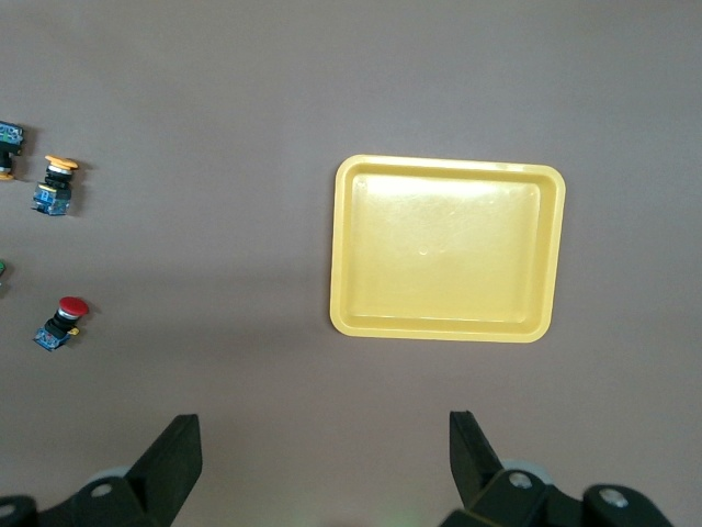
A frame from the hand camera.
What's the depth to the point at (x=670, y=270)? Answer in a sentence.
Answer: The point at (x=670, y=270) lies at roughly 65.5 cm from the camera.
How far away does the point at (x=343, y=419) sit from the point where this was shot? Answer in a sentence.
Answer: The point at (x=343, y=419) has a depth from the camera of 67.6 cm.
Kindly provide the distance between the point at (x=343, y=419) and the point at (x=670, y=270). Answer in a sentence.
Answer: The point at (x=343, y=419) and the point at (x=670, y=270) are 56.3 cm apart.
In three-dimensional space, how far apart are the point at (x=216, y=102) and the point at (x=544, y=138)? Answer in a sentence.
Answer: The point at (x=544, y=138) lies at a distance from the point at (x=216, y=102) of about 48.1 cm.
distance from camera to the point at (x=544, y=138)? Answer in a sentence.
Answer: The z-distance from the camera to the point at (x=544, y=138) is 62.3 cm.
What's the z-distance of the point at (x=149, y=279) from the camera? Answer in a sentence.
Answer: The point at (x=149, y=279) lies at roughly 63.8 cm from the camera.
Tell me how far into the scene the point at (x=216, y=102) sits, measured from the camera. Answer in a sentence.
Answer: From where the picture was taken, the point at (x=216, y=102) is about 60.5 cm away.
Is the point at (x=501, y=211) nearer than 90 cm to the camera or not? Return a boolean.
Answer: true
